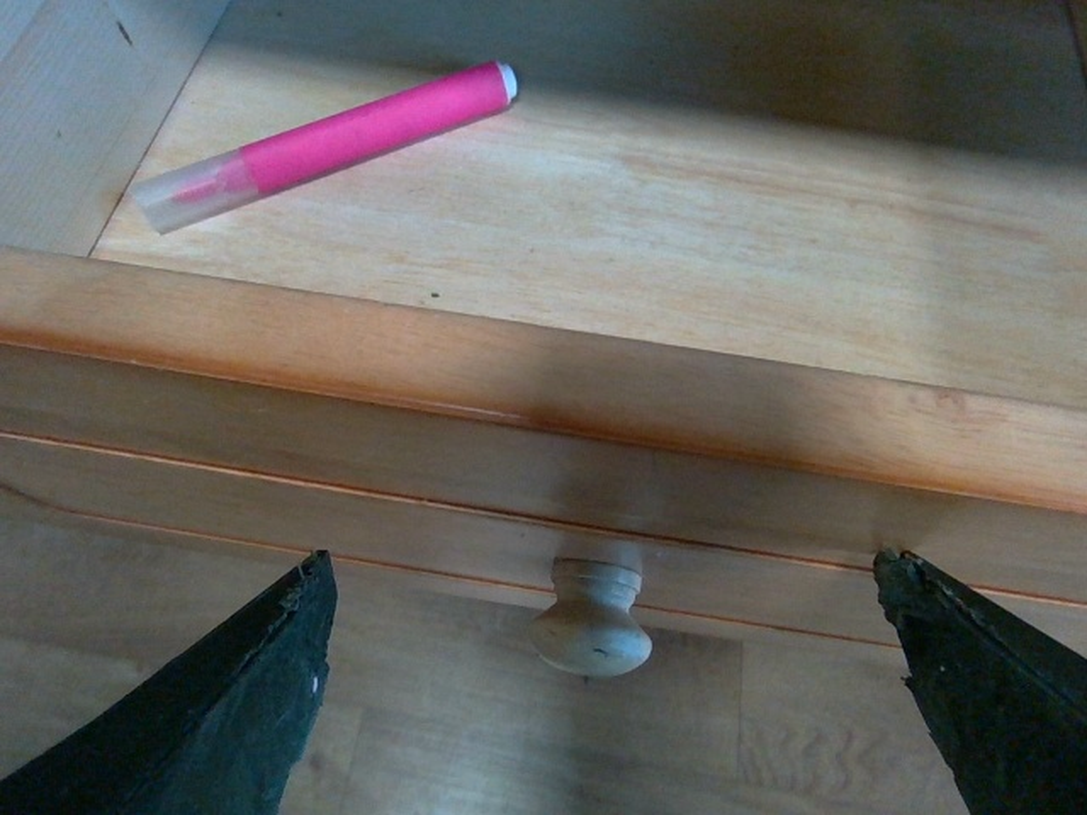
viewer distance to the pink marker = 20 centimeters.
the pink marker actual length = 12 centimeters.
